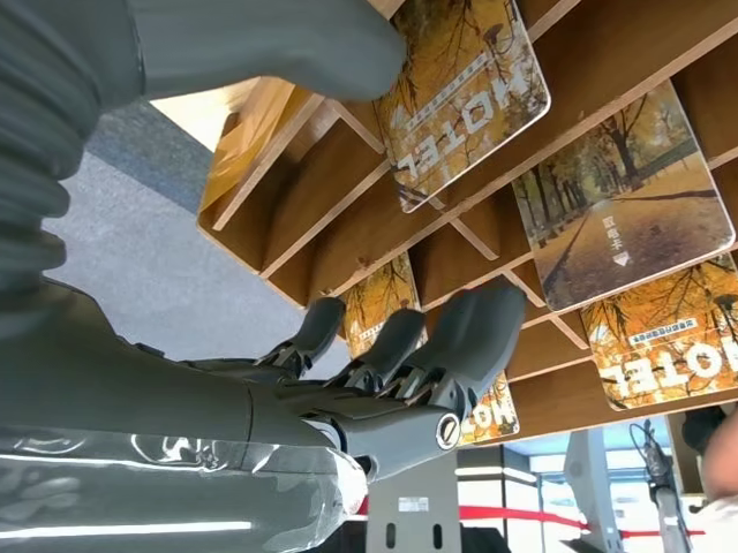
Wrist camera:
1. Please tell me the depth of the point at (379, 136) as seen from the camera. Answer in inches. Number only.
6.1
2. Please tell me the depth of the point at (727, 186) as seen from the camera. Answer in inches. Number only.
5.4
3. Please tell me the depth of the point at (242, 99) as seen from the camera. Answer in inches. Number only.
10.1
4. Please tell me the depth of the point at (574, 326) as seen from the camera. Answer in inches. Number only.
7.2
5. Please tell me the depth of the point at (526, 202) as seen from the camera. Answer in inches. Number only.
6.5
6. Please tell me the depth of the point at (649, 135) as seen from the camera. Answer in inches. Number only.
5.2
